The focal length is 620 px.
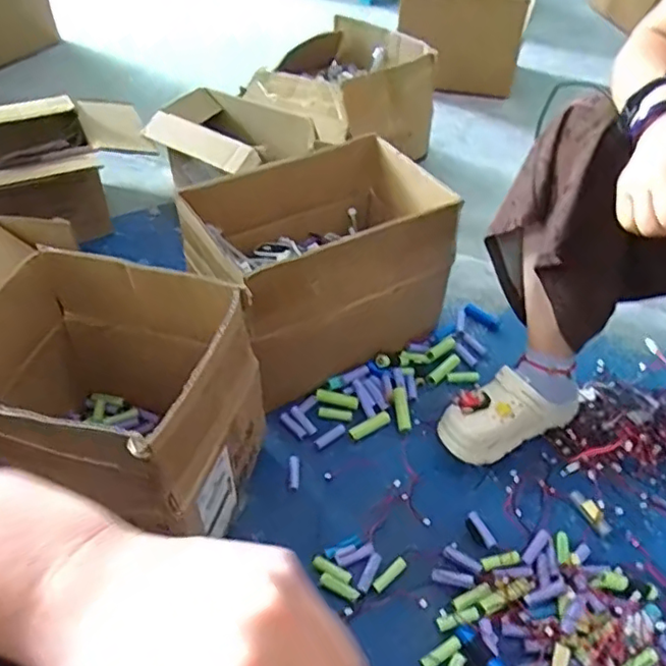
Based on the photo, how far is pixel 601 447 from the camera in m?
0.892

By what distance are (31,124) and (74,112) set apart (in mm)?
86

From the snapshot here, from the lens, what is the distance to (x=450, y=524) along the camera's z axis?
817mm

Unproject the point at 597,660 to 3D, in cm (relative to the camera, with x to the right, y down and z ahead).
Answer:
(28.8, 35.7, 67.9)

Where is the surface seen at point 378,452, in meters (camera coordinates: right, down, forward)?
(0.065, 0.172, 0.898)

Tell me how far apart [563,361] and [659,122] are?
0.404 m

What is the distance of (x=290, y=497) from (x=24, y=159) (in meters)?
0.740

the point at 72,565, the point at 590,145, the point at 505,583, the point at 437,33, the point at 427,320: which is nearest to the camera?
the point at 72,565

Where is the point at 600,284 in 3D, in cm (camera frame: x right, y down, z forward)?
(34.5, -6.2, 80.5)

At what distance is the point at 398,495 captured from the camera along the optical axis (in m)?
0.838

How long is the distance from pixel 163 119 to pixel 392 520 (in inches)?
34.70

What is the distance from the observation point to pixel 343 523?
0.809 metres

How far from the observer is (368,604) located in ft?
2.446

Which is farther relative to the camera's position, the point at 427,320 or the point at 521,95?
the point at 521,95

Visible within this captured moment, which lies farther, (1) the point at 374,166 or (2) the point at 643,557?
(1) the point at 374,166

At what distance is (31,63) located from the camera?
74.85 inches

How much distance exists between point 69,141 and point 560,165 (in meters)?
0.861

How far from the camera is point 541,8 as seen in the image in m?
2.014

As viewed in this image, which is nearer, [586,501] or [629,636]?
[629,636]

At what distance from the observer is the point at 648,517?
0.835 metres

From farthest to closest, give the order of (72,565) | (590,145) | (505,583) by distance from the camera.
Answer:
1. (505,583)
2. (590,145)
3. (72,565)

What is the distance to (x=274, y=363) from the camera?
34.57 inches

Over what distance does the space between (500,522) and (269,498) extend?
30.8cm
